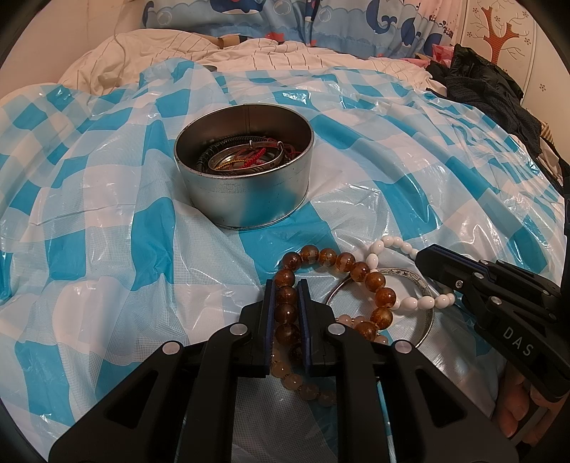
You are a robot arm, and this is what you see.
Question: Would you say the spot at [375, 146] lies more than 3 in from where the camera is?
Answer: yes

Question: Depth to the spot at [440, 115], please. Reply in plain English.
Answer: The range from the camera to the spot at [440, 115] is 11.6 in.

Question: Depth comparison between the spot at [439, 116] and the spot at [446, 209]: which is farther? Reply in plain English.
Answer: Of the pair the spot at [439, 116] and the spot at [446, 209], the one farther out is the spot at [439, 116].

